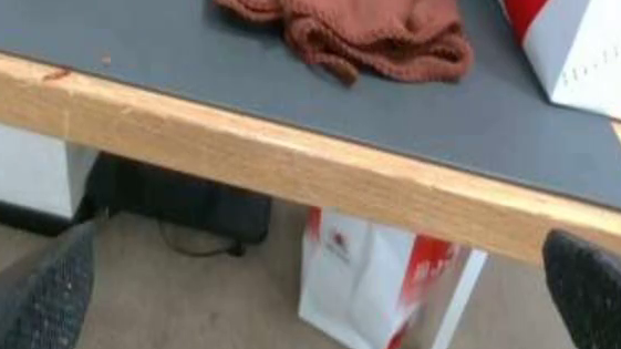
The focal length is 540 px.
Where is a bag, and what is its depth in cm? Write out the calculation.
Location: (368, 274)
Edges: (301, 273), (420, 306)
Size in pixels = √((420 − 301)² + (306 − 273)²) = 123 px
Real size ≈ 24.6 cm
Depth = focal length × real size / size in pixels = 540 × 24.6 / 123 = 108.0 cm
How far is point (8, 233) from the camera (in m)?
1.194
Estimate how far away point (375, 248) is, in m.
1.033
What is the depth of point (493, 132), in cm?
26.2
